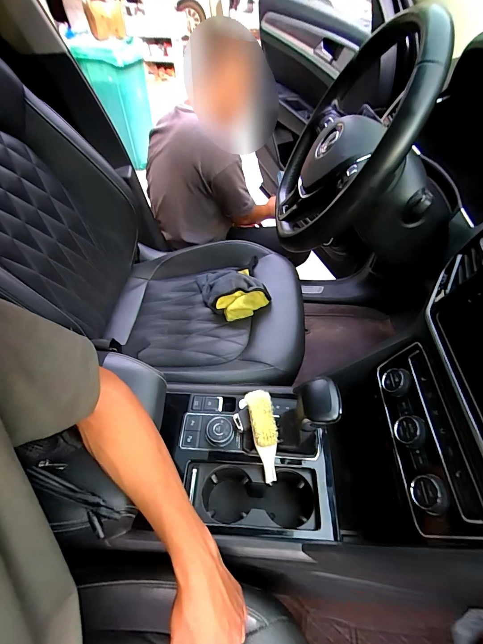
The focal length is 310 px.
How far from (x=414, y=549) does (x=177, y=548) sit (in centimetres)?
26.0

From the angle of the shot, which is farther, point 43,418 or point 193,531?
point 193,531

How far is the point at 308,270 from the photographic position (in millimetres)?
1379

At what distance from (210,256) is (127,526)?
696 mm

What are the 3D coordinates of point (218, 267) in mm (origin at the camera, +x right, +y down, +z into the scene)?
(-70, -162, 939)

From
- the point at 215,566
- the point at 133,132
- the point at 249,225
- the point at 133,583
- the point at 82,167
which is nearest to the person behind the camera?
the point at 215,566

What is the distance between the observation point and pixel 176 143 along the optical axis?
906 millimetres

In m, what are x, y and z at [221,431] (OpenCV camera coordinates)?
(-0.034, 0.187, 0.535)

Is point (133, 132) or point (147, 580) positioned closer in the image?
point (147, 580)

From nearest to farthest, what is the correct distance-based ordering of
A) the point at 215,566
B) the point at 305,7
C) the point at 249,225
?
the point at 215,566 < the point at 305,7 < the point at 249,225

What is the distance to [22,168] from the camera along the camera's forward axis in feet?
2.059

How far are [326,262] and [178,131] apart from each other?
2.844ft

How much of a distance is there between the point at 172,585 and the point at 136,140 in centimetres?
267.2

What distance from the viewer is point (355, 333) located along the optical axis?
117.0 centimetres

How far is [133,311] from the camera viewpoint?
89.2 centimetres

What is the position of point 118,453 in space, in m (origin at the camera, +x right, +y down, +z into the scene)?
(-0.148, 0.159, 0.380)

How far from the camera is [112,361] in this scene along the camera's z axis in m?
0.520

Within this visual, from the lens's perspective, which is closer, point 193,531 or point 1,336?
point 1,336

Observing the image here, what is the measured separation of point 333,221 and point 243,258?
49.7cm

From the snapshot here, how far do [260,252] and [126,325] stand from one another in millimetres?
436

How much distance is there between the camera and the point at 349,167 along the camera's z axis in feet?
1.512

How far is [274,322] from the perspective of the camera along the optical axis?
0.795 metres

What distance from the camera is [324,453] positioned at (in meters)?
0.540
